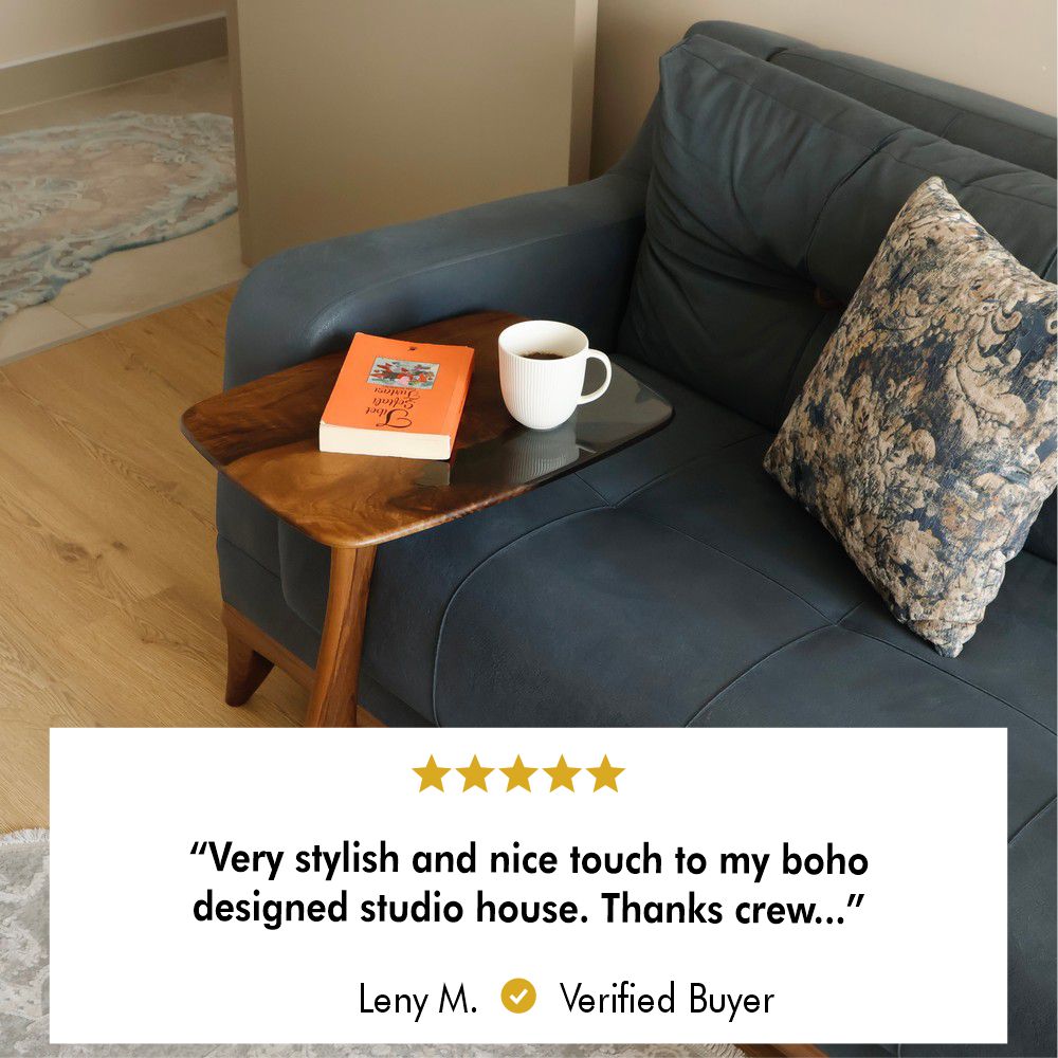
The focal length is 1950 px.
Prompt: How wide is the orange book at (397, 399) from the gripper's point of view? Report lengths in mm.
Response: It measures about 144 millimeters.

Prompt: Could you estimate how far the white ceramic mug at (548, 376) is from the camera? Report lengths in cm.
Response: Estimated at 169 centimeters.

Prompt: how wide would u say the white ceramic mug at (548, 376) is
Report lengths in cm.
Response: Approximately 10 centimeters.

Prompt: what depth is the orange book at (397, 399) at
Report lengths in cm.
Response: It's about 171 centimeters away.

